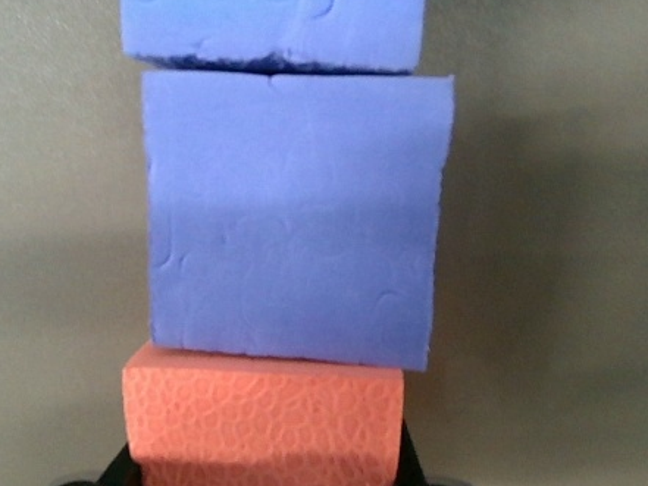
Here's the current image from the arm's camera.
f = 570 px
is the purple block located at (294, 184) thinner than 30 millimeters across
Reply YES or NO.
NO
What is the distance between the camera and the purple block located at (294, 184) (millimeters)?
112 millimeters
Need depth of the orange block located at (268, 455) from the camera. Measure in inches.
4.6 inches
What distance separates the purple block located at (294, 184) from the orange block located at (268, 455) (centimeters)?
5.6 centimeters
